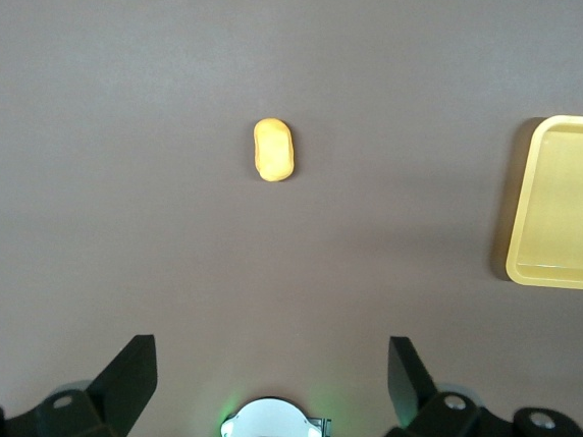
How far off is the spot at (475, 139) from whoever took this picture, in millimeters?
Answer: Roughly 587 millimeters
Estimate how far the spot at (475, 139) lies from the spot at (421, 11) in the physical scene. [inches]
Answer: Roughly 7.9 inches
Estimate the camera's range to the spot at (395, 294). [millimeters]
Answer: Roughly 657 millimeters
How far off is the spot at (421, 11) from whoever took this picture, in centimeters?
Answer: Roughly 54.9 centimeters
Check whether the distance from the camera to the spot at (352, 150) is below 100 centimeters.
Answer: Yes
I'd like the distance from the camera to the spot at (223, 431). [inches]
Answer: Roughly 28.6 inches
